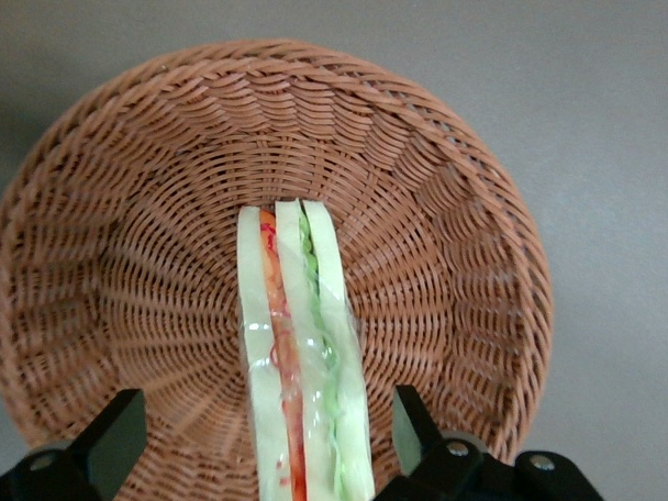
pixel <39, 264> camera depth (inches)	8.9
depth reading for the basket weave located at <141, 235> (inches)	9.8
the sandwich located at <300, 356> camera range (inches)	7.0
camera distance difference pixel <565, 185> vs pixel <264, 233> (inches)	1.6
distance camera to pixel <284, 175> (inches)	9.3
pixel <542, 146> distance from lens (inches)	9.8
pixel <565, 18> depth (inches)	9.3
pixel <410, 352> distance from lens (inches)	10.2
